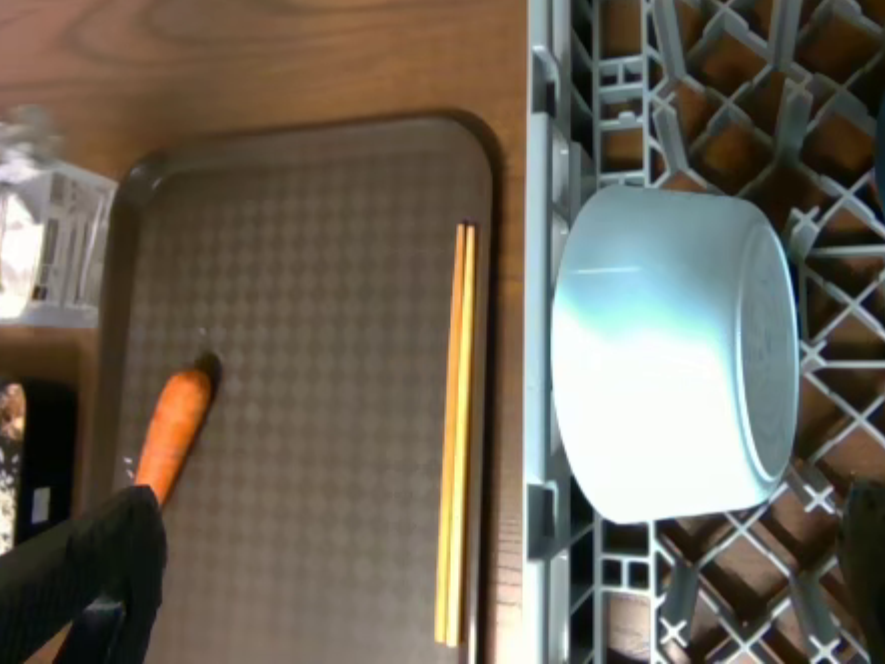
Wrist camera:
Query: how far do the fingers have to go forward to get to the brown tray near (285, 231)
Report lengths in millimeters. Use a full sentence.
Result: Only counting the approach direction, the brown tray near (285, 231) is forward of the fingertip plane by 344 millimeters.
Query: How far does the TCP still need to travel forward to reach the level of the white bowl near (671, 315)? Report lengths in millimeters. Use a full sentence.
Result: Projected onto the approach axis, the distance from the fingertips to the white bowl near (671, 315) comes to 89 millimeters.
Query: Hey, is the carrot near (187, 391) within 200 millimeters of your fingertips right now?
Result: No.
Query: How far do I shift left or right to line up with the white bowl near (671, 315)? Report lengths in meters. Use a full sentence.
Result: The horizontal offset in the image from the tool tip to the white bowl near (671, 315) is 0.044 meters right.
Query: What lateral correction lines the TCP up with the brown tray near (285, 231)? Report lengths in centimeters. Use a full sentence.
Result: I need to move sideways to line up with the brown tray near (285, 231), and the move is 15.3 centimeters left.
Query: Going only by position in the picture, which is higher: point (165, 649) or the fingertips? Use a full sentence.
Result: In the picture, the fingertips appear higher than point (165, 649).
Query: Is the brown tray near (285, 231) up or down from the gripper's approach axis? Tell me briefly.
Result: Go down.
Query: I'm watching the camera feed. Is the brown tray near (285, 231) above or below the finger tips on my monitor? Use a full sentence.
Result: The brown tray near (285, 231) appears above the finger tips in the photo.
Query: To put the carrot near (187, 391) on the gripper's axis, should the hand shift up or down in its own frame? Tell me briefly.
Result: The gripper should go down.
